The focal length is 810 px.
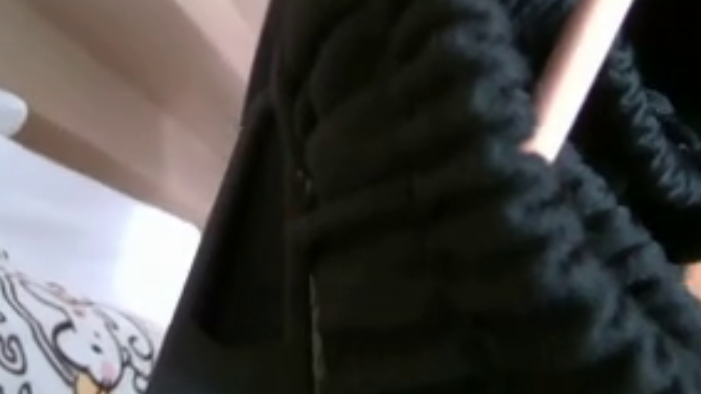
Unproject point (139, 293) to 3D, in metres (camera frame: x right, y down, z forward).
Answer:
(-0.228, 0.103, 0.860)

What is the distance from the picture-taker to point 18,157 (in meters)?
0.733

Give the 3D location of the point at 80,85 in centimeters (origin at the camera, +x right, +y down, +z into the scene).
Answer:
(-31.2, -12.9, 89.9)

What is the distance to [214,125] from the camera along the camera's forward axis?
3.905 ft

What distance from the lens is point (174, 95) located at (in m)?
1.100

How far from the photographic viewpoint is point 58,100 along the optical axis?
2.838 feet

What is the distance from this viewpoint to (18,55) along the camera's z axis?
79.5 cm

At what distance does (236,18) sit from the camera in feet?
3.623

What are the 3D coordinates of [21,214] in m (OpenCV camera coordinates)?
(-0.299, 0.015, 0.709)

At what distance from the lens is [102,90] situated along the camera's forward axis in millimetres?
945

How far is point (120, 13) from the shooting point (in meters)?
0.906

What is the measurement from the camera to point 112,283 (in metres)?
0.821
